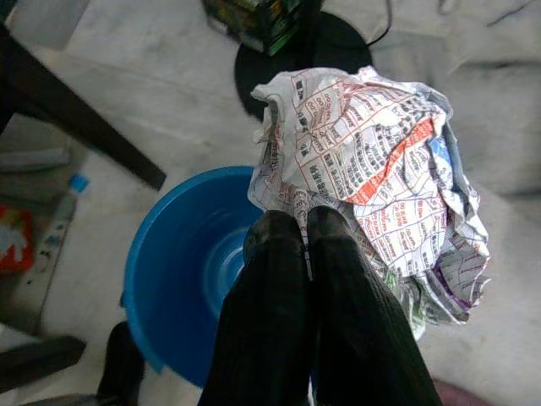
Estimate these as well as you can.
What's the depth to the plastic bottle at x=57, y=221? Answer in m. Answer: 0.68 m
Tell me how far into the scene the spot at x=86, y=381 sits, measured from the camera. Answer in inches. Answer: 24 in
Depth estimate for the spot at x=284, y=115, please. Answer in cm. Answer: 12 cm
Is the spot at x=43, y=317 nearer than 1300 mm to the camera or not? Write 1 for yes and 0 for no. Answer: 1
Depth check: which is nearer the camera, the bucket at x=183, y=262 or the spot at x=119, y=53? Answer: The bucket at x=183, y=262
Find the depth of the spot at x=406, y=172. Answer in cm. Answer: 12 cm
